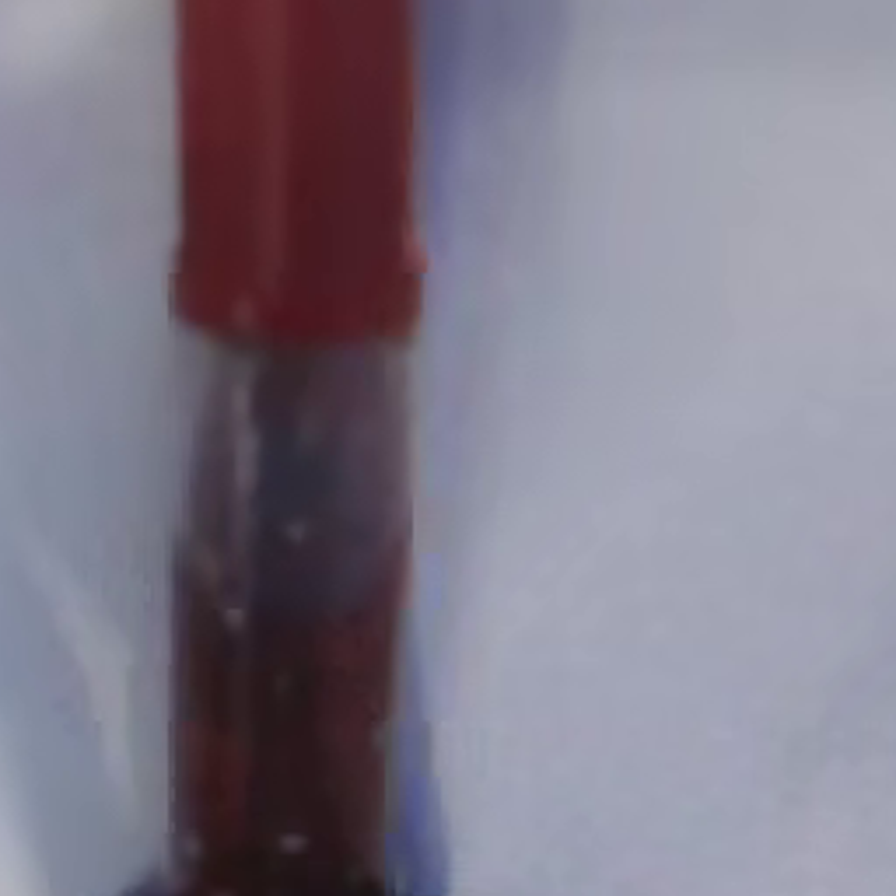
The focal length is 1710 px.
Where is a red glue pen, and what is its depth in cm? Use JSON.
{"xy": [292, 526], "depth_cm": 9.7}
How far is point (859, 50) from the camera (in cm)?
9.6
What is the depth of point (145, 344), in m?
0.105
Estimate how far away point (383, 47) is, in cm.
8.8
